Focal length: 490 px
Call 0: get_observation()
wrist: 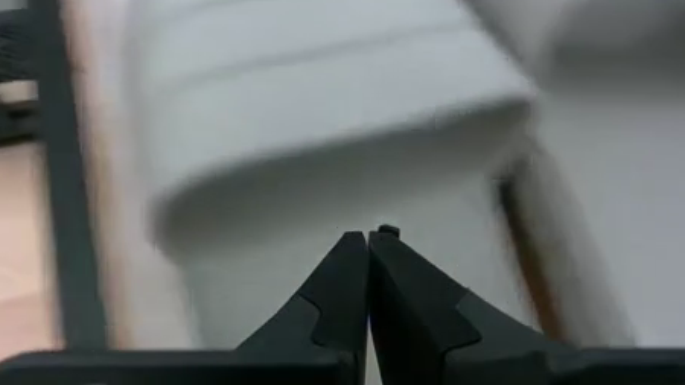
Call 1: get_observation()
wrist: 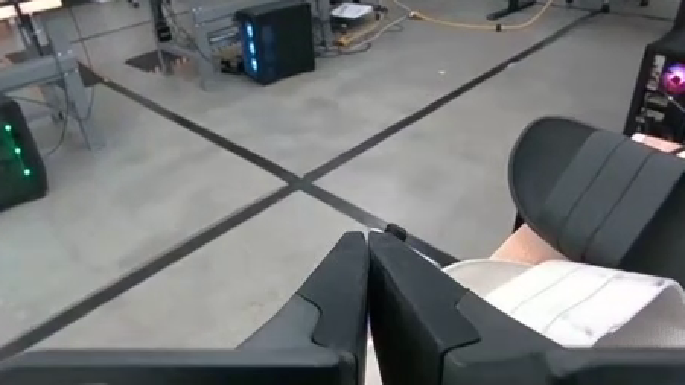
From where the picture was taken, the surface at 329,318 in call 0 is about 0.067 m away.
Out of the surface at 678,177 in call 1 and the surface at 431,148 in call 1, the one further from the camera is the surface at 431,148 in call 1.
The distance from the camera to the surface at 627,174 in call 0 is 0.137 m.
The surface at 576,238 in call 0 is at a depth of 0.131 m.
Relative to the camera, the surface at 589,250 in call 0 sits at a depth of 0.130 m.
